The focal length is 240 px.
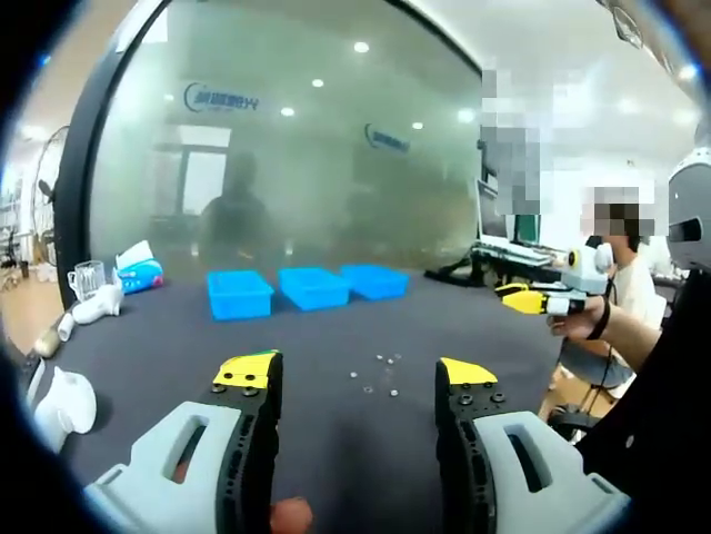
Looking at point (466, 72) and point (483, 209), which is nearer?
point (483, 209)

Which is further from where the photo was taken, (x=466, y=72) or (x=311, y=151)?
(x=466, y=72)

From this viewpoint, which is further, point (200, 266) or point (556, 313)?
point (200, 266)

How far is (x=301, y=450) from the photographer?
0.142 meters

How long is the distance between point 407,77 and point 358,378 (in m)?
1.163

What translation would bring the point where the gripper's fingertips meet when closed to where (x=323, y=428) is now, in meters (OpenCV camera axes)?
(-0.033, 0.105, 0.047)

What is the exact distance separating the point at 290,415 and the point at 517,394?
0.858ft

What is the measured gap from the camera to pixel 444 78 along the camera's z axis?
1001 millimetres

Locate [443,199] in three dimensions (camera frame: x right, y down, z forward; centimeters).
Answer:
(40.5, -28.9, 110.9)

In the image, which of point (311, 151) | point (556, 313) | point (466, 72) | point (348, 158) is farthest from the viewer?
point (466, 72)

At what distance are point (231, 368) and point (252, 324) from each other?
334mm

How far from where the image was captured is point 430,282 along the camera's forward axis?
80.9 centimetres

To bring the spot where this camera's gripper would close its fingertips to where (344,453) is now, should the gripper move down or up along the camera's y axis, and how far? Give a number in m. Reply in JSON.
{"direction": "down", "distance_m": 0.111}

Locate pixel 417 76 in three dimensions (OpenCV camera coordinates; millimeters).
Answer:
(265, -885, 881)

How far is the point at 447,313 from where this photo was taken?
0.504 m

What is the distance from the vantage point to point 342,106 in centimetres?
70.9

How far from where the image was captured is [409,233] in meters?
0.997

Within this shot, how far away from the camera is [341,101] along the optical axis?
0.702 metres

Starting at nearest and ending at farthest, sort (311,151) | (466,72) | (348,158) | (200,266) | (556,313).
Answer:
(556,313), (200,266), (311,151), (348,158), (466,72)

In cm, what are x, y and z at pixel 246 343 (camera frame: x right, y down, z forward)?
(-17.1, 12.6, 30.0)

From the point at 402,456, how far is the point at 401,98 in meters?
1.122

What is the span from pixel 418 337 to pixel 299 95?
0.760 metres

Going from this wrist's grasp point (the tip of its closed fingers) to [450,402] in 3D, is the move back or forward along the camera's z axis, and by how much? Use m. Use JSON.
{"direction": "back", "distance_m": 0.063}

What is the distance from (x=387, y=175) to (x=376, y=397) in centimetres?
81.0

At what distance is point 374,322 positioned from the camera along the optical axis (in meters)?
0.437

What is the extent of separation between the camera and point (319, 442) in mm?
155

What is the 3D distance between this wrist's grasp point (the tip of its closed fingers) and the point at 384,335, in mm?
273
